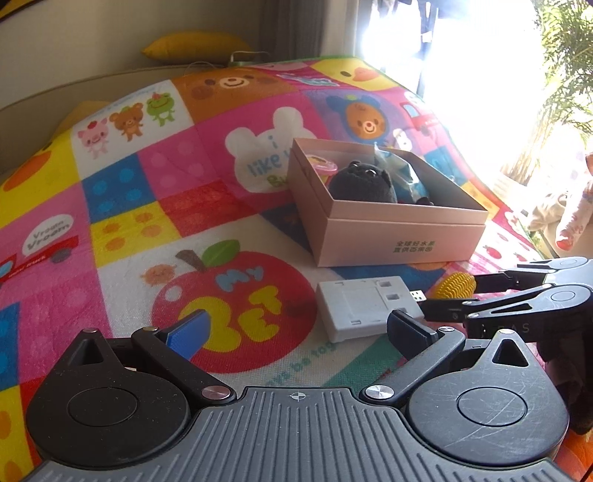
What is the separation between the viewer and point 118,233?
0.26 metres

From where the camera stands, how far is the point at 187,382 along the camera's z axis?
65 mm

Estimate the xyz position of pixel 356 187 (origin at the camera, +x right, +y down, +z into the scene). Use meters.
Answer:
(0.052, -0.052, 0.241)

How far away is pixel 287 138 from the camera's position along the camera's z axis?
0.41 meters

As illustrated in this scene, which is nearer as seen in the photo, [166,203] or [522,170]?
[166,203]

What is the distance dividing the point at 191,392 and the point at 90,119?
47.5cm

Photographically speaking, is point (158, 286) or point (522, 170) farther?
point (522, 170)

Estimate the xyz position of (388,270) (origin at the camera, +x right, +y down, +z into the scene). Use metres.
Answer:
(0.089, 0.025, 0.263)

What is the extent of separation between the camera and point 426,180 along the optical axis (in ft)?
1.22

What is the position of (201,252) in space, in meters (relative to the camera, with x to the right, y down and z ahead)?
(-0.093, 0.007, 0.255)

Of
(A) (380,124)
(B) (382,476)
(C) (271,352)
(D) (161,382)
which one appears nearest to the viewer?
(B) (382,476)

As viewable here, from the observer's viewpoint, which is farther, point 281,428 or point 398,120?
point 398,120

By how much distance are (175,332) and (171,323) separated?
95mm

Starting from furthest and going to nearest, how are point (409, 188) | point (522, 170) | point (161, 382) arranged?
point (522, 170) > point (409, 188) > point (161, 382)

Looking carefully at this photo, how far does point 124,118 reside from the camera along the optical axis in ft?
1.11

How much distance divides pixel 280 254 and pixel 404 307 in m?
0.13

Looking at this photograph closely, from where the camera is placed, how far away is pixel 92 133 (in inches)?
12.49

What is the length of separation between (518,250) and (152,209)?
0.54m

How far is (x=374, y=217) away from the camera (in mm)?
232

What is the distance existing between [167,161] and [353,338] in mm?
339

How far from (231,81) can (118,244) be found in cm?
33.6

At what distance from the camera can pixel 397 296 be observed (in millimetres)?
209

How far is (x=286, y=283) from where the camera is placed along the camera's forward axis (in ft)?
0.77
